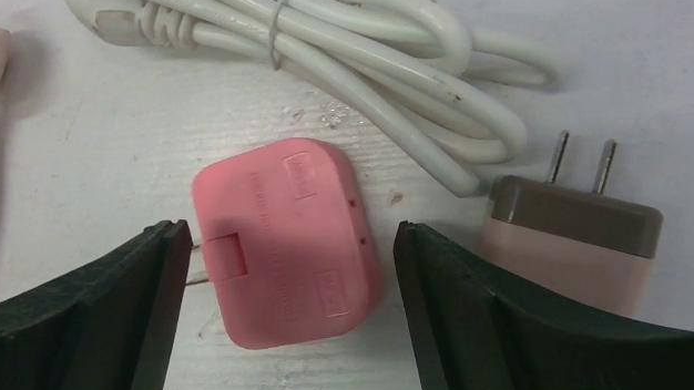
<question>Would nudging the plug @ (572, 238) rightward in the camera's view give it more room from the pink cube socket adapter @ (288, 250)?</question>
<answer>yes</answer>
<question>Tapping the plug @ (572, 238) on its left side as the camera sees it: will that move the plug @ (572, 238) away from the pink cube socket adapter @ (288, 250)?</question>
<answer>yes</answer>
